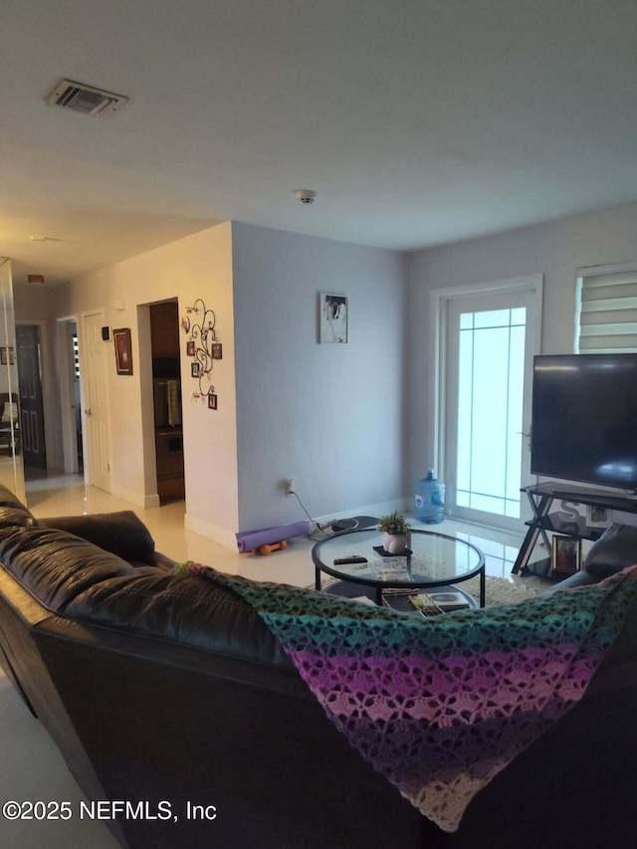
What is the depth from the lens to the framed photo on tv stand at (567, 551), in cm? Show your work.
Edges: (565, 535), (565, 574)
Physical size parallel to the image plane ≈ 24.7 cm
Apparent size = 574 − 535 = 39 px
Focal length ≈ 560 px
Depth = focal length × physical size / apparent size = 560 × 24.7 / 39 = 354.7 cm
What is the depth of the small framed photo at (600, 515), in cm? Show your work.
Edges: (586, 518), (611, 518)
Physical size parallel to the image plane ≈ 15.7 cm
Apparent size = 611 − 586 = 25 px
Depth = focal length × physical size / apparent size = 560 × 15.7 / 25 = 351.7 cm
